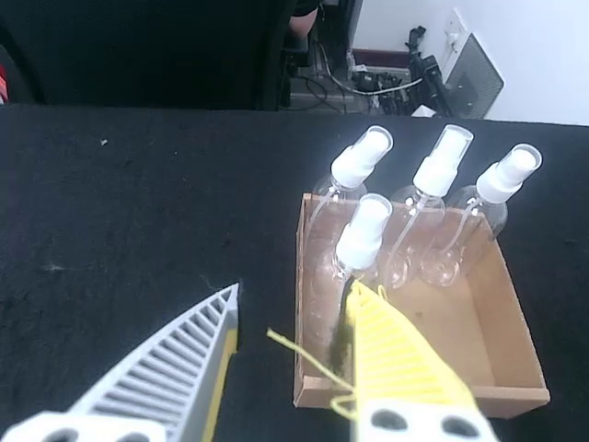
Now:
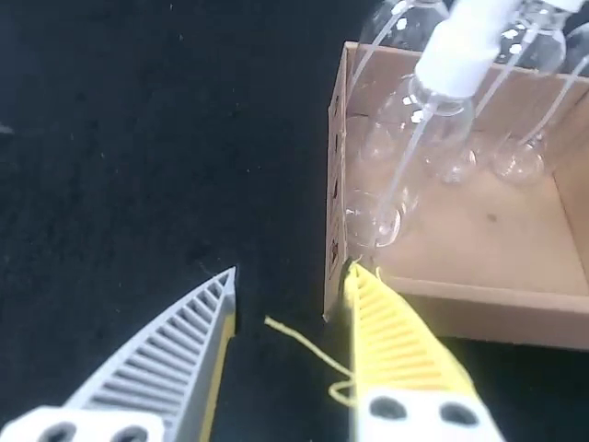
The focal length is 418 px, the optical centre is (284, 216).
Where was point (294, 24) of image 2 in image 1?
[268, 152]
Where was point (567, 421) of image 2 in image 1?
out of view
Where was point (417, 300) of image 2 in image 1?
hidden
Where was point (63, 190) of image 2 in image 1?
[105, 316]
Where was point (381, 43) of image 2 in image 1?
[323, 199]
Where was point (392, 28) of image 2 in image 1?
[327, 195]
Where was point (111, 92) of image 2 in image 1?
[133, 230]
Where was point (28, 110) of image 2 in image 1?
[73, 252]
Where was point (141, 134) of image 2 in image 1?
[158, 264]
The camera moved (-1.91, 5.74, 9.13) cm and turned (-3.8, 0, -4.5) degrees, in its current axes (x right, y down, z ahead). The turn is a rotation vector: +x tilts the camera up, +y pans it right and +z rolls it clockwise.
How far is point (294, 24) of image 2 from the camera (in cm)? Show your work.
Match in image 1: (268, 152)
Lens distortion: small
Corrected for the turn = (268, 152) rotated by (3.8, 0, 4.5) degrees = (274, 122)
Parallax in y = 122 - 24 = 98 px
Pixels from centre = 122 - 216 = -94 px
Depth = (focal length * move down - pixels from centre * move ahead) / parallax = (418 * 5.74 - (-94) * 9.13) / 98 = (2399.32 - (-858.22)) / 98 = 3257.54 / 98 = 33.2 cm
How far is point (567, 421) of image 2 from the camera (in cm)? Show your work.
Match in image 1: out of view, so can't triangulate
Depth by eye: about 19.2 cm
